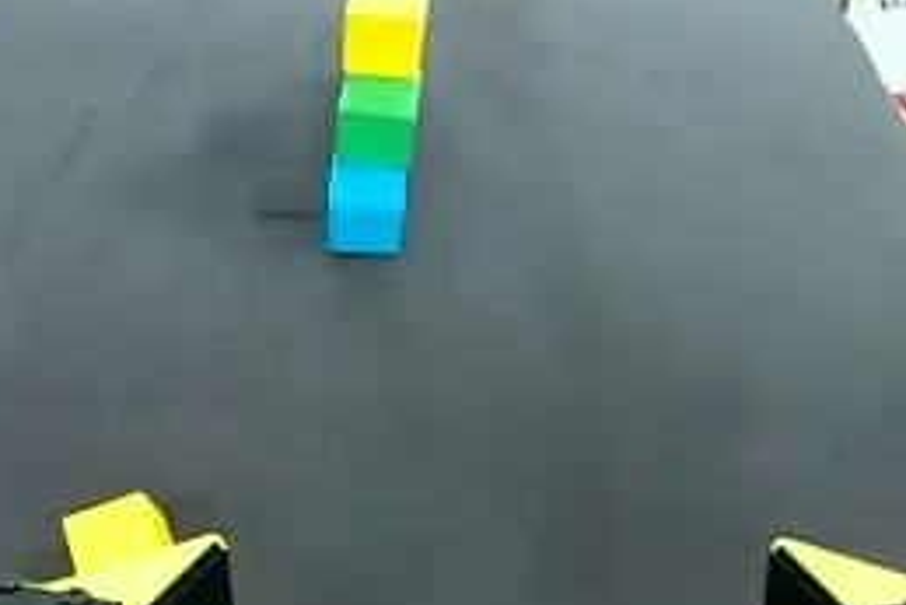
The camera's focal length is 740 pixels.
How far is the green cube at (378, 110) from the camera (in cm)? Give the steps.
Real span ≈ 3.3 cm
Edges: (374, 161), (381, 77)
Span in pixels = √((381 - 374)² + (161 - 77)²) = 84 px
Distance = focal length · real span / span in pixels = 740 · 3.3 / 84 = 29.1 cm
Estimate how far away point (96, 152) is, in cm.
31.8
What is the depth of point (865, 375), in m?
0.319
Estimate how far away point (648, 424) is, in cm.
28.8
